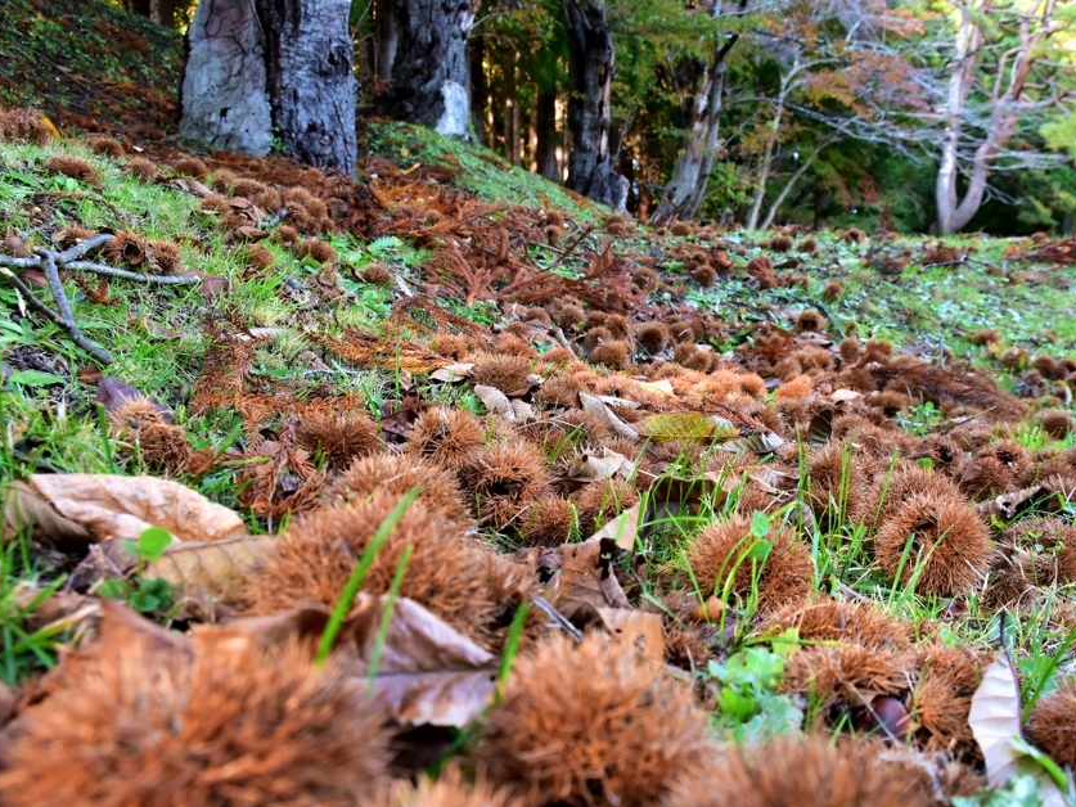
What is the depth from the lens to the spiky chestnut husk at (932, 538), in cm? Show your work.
Edges: (875, 546), (990, 546)
Physical size parallel to the image plane ≈ 6.9 cm
Apparent size = 990 − 875 = 115 px
Focal length ≈ 960 px
Distance from the camera = focal length × physical size ÷ apparent size = 960 × 6.9 ÷ 115 = 57.6 cm
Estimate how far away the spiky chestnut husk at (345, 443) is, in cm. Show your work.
Edges: (296, 439), (382, 440)
Physical size parallel to the image plane ≈ 4.9 cm
Apparent size = √((382 − 296)² + (440 − 439)²) = 86 px
Distance from the camera = focal length × physical size ÷ apparent size = 960 × 4.9 ÷ 86 = 54.7 cm
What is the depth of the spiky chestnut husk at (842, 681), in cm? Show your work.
Edges: (784, 680), (913, 673)
Physical size parallel to the image plane ≈ 5.7 cm
Apparent size = √((913 − 784)² + (680 − 673)²) = 129 px
Distance from the camera = focal length × physical size ÷ apparent size = 960 × 5.7 ÷ 129 = 42.4 cm
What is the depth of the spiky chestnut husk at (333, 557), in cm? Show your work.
Edges: (270, 547), (532, 584)
Physical size parallel to the image plane ≈ 10.2 cm
Apparent size = √((532 − 270)² + (584 − 547)²) = 265 px
Distance from the camera = focal length × physical size ÷ apparent size = 960 × 10.2 ÷ 265 = 37.0 cm
